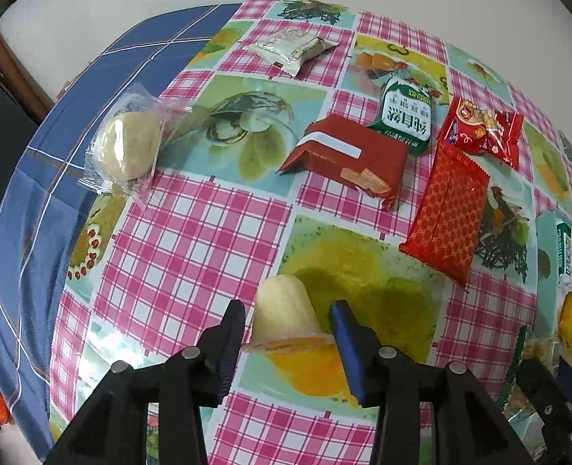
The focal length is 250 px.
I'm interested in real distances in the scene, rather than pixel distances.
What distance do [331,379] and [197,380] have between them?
0.09 metres

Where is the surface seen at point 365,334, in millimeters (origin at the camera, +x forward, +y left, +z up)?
(87, -31, -40)

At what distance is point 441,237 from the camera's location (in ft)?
0.46

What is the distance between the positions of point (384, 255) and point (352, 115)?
11.9cm

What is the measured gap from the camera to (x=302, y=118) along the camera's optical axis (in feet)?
0.61

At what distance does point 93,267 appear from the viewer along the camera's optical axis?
151 millimetres

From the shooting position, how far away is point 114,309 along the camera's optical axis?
0.461ft

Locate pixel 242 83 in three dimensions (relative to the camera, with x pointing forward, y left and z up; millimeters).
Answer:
(200, 42, 142)

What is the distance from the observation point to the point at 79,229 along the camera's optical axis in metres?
0.16

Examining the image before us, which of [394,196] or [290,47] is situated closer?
[394,196]

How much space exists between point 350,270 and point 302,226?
4.1cm

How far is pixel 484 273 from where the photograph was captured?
0.14m

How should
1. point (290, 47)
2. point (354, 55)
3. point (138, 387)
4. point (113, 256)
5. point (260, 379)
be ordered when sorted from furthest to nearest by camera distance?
point (354, 55) > point (290, 47) > point (113, 256) > point (260, 379) > point (138, 387)

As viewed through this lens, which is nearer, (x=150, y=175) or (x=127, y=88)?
(x=150, y=175)

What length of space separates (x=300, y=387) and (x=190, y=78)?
11.42 inches

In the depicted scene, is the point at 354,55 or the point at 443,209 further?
the point at 354,55

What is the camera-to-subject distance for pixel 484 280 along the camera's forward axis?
141 mm

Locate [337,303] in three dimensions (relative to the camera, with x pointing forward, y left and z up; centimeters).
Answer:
(11.1, -2.4, -3.3)

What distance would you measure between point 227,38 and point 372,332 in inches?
13.23

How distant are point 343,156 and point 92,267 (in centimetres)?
20.5

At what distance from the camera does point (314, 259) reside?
15.0cm

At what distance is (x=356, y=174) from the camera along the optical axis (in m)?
0.14

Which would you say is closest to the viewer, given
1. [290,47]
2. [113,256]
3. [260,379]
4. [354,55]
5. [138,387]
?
[138,387]
